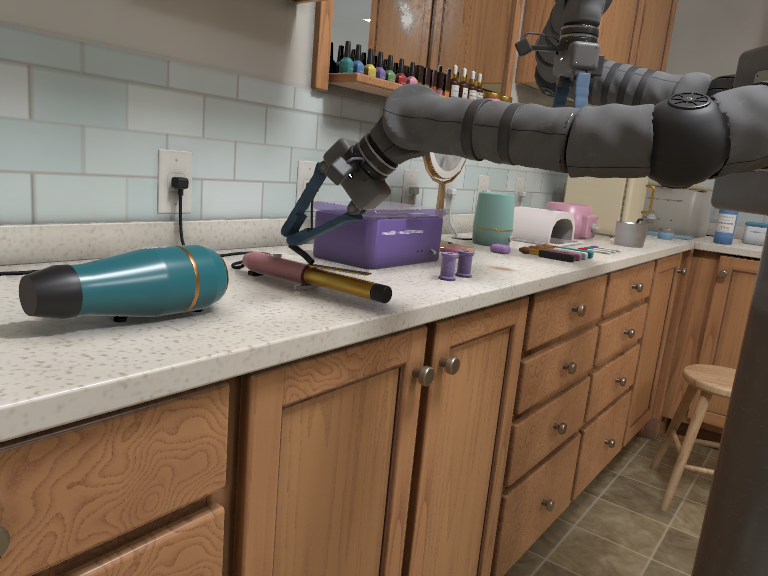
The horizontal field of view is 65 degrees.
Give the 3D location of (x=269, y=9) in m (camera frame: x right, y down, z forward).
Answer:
(-0.225, -0.548, 1.189)

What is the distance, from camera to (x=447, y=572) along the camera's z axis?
3.894 feet

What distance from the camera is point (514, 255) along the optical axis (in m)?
1.514

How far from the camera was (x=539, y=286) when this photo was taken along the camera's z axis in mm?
1215

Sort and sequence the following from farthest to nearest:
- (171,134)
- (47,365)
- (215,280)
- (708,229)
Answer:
(708,229) > (171,134) > (215,280) > (47,365)

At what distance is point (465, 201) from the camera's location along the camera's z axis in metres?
1.932

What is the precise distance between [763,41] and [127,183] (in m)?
2.784

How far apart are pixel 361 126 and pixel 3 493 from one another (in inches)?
45.87

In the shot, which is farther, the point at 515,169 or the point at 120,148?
the point at 515,169

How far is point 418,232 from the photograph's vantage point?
1.218 m

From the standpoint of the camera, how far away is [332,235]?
116.4 centimetres

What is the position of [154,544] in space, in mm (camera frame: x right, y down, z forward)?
(-226, 253, 596)

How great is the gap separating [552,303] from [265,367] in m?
0.847

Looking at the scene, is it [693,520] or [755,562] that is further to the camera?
[693,520]

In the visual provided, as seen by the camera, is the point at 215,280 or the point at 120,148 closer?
the point at 215,280

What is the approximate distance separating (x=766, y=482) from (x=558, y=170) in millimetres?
675

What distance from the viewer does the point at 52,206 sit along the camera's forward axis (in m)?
0.934

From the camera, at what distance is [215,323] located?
69.7cm

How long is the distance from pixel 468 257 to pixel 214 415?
0.638 meters

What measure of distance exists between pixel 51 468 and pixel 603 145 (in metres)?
0.616

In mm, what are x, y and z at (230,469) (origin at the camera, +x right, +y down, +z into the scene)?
(-174, 206, 685)

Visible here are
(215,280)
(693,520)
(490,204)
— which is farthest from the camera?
(693,520)

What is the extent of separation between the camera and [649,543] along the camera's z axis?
1837 mm
